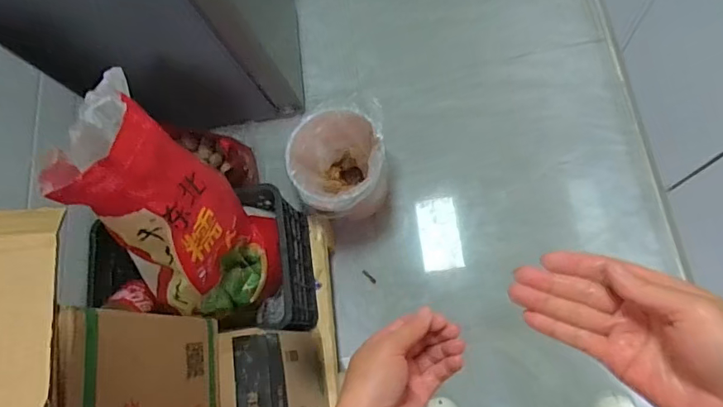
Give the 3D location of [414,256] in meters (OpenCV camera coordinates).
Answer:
(0.148, 0.148, 1.314)

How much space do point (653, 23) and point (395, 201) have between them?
2.530 feet

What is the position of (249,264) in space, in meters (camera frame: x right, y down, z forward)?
(-0.235, 0.128, 0.977)

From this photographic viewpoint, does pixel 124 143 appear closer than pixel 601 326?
No

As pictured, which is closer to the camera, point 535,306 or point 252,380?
point 535,306

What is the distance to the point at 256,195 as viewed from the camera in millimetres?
1049

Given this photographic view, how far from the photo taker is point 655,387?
0.987ft

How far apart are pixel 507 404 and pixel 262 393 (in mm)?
651

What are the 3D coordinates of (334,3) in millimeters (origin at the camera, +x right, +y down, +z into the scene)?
(-92, -687, 1601)

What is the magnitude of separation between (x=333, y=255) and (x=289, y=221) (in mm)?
286

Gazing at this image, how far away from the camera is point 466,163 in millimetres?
1350

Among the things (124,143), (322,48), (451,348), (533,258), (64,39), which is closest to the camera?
(451,348)

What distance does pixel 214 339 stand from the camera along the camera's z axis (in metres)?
0.788

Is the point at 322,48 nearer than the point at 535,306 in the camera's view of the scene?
No

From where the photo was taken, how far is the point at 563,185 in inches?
51.66

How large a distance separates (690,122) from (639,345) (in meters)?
0.978

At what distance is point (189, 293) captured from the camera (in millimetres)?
869

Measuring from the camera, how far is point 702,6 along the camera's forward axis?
3.077ft

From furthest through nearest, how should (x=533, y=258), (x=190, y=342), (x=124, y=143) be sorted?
(x=533, y=258), (x=190, y=342), (x=124, y=143)

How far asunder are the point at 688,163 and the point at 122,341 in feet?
3.964

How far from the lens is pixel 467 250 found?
4.188ft

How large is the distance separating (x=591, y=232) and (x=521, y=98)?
421 millimetres

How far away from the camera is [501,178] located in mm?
1336
